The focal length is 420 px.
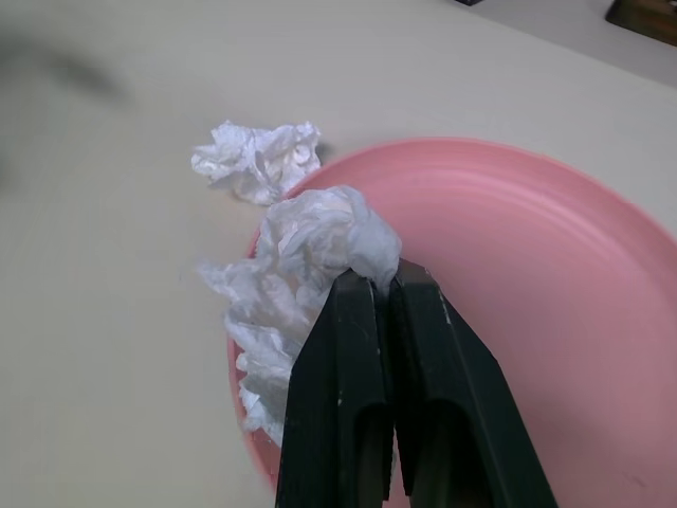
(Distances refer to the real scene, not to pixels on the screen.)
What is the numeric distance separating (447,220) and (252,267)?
0.451ft

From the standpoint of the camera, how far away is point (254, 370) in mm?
97

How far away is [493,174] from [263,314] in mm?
169

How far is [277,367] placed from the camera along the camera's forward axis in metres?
0.095

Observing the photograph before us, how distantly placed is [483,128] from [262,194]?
158 millimetres

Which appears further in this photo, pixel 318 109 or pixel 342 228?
pixel 318 109

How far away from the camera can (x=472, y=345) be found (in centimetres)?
6.5

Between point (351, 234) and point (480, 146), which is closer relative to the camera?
point (351, 234)

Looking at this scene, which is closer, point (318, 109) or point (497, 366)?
point (497, 366)

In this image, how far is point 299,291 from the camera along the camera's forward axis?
9.8cm

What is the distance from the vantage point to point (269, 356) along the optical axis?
9.6 centimetres

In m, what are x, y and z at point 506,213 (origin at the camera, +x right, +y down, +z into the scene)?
(0.090, -0.020, 0.221)

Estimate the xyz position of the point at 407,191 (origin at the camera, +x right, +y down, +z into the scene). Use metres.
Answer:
(0.037, -0.030, 0.213)

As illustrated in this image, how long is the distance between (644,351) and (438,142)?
5.19 inches

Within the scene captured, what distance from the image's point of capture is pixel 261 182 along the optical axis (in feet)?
0.722

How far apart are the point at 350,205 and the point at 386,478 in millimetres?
57

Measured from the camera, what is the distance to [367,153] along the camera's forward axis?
0.204 metres

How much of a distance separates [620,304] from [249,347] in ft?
0.588

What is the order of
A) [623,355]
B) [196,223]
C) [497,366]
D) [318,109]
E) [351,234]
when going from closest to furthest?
[497,366], [351,234], [623,355], [196,223], [318,109]

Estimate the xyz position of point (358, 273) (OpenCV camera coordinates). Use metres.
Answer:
(0.005, 0.005, 0.084)

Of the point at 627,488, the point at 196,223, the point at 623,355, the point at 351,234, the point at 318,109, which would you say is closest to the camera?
the point at 351,234

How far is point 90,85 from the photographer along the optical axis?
282 millimetres

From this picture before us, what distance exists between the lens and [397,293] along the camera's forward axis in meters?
0.075
